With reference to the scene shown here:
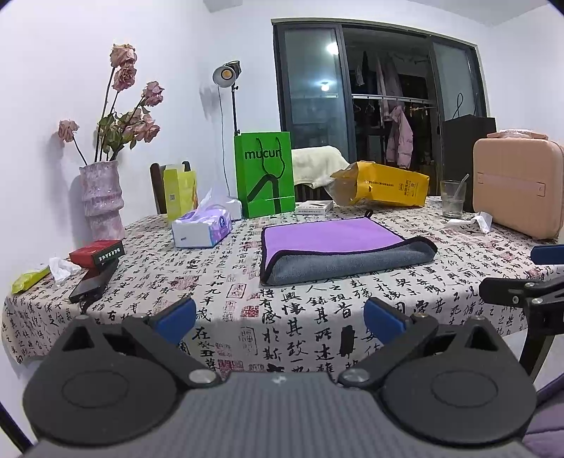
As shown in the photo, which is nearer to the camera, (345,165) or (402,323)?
(402,323)

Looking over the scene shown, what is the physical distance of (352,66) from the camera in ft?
10.130

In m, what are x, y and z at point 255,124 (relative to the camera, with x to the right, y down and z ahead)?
(-0.223, -0.959, 2.163)

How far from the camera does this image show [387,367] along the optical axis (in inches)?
2.40

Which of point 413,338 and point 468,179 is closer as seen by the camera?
point 413,338

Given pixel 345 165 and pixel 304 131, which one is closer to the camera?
pixel 345 165

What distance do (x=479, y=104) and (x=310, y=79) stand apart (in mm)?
1988

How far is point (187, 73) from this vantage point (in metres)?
1.497

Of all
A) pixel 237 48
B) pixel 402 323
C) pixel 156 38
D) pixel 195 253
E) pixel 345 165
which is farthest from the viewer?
pixel 237 48

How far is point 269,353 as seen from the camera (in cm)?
30.2

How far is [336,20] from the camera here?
189.6 cm

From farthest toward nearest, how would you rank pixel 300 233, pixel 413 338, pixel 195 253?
pixel 300 233 → pixel 195 253 → pixel 413 338

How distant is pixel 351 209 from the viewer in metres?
0.858

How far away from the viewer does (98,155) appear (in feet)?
1.979

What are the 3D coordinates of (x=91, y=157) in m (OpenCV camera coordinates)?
(-0.611, -0.248, 0.664)

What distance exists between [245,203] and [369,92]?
3284 millimetres

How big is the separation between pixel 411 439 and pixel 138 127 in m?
0.784

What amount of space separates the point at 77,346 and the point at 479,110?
3422 millimetres

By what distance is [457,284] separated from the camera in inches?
11.97

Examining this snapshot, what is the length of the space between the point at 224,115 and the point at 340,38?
1413 mm

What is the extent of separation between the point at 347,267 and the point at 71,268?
1.807 feet

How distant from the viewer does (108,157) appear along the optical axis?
0.648 m

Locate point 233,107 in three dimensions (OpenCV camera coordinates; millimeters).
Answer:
(-384, -1034, 1950)
